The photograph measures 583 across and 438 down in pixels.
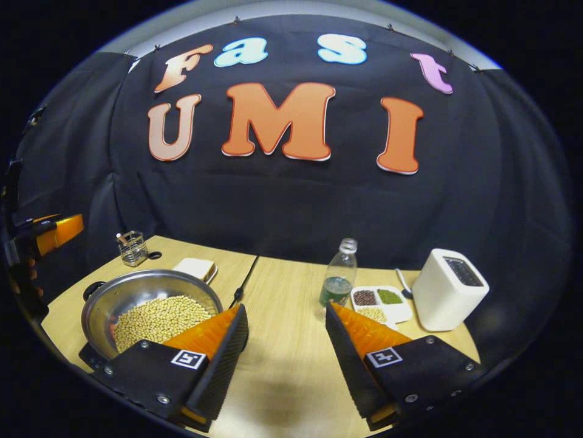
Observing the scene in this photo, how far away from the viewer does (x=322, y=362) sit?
295 mm

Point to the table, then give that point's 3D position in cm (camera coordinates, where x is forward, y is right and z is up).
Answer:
[283, 364], at (28.7, -1.3, -33.0)

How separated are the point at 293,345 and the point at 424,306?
0.352 metres

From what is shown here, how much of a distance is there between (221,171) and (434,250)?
2.470ft

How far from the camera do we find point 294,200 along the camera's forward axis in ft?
2.198

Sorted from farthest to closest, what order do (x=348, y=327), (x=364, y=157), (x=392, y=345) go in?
1. (x=364, y=157)
2. (x=348, y=327)
3. (x=392, y=345)

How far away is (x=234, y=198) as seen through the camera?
0.677 meters

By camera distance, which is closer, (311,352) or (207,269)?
(311,352)

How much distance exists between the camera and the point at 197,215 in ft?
2.346

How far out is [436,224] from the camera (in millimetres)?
641

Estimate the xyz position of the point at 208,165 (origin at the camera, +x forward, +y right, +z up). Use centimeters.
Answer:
(62.8, -29.4, 22.0)

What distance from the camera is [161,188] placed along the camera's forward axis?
679 millimetres

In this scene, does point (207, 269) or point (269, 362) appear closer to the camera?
point (269, 362)

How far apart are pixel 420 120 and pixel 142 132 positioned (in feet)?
3.511

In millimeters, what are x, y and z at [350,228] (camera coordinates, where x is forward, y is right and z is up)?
(693, 216, -39)

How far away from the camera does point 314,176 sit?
630 millimetres

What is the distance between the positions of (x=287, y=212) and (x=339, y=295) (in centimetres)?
40.1

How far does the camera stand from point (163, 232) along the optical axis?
0.771 m
